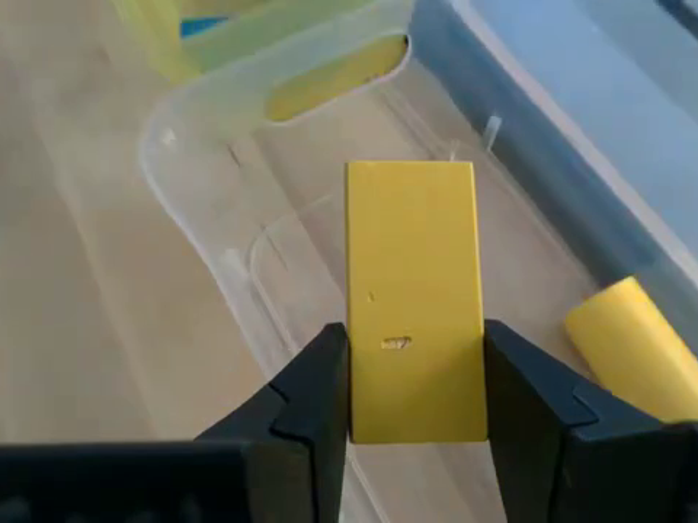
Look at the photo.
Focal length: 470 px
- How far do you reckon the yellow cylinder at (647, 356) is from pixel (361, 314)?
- Roughly 11.5 cm.
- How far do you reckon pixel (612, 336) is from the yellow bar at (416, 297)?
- Roughly 10.1 cm.
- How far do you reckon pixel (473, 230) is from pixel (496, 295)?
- Roughly 10.3 cm.
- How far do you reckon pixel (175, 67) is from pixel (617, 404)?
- Roughly 25.3 cm.
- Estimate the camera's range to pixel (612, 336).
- Pixel (612, 336) sits about 16.1 cm away.
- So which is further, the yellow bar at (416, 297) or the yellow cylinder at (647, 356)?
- The yellow cylinder is the farther one.
